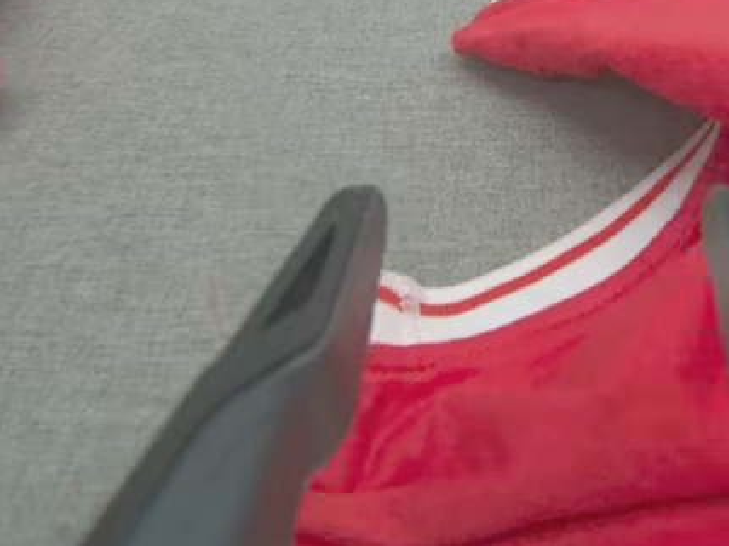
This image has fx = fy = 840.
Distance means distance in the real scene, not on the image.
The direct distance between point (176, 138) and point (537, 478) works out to 0.139 m.
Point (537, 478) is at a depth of 0.130 m.
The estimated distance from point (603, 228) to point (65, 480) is 0.114 m.
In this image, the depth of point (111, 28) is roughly 0.272 m.
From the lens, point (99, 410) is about 0.177 m away.
